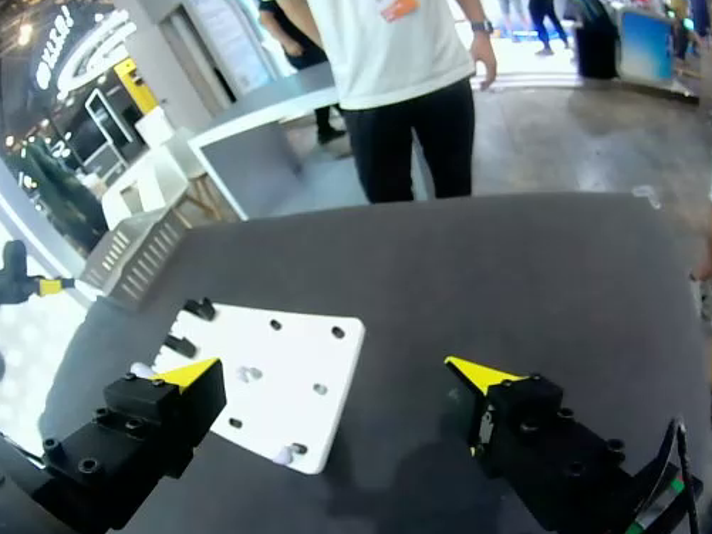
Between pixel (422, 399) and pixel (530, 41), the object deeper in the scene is pixel (530, 41).
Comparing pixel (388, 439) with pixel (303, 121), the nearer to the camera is pixel (388, 439).
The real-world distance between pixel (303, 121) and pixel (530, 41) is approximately 8.6ft.
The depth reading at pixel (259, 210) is 6.5ft.
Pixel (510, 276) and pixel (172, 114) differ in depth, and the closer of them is pixel (510, 276).
